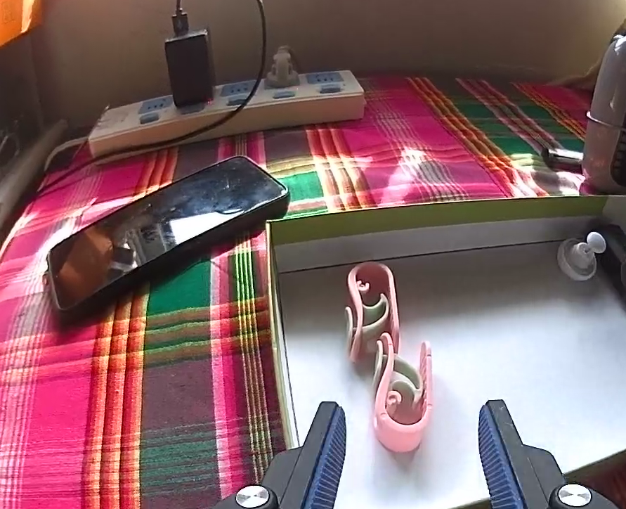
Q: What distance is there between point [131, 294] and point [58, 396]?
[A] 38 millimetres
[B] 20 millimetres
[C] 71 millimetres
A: [C]
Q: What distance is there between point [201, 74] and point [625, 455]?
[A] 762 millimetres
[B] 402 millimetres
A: [B]
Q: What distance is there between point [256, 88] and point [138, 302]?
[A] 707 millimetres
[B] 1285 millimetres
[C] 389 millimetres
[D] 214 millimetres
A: [D]
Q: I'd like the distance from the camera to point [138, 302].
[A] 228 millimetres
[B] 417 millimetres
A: [A]
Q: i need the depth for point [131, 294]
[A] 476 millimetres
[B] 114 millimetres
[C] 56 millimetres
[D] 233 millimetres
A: [D]
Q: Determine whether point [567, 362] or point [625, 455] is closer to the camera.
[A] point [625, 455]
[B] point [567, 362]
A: [A]
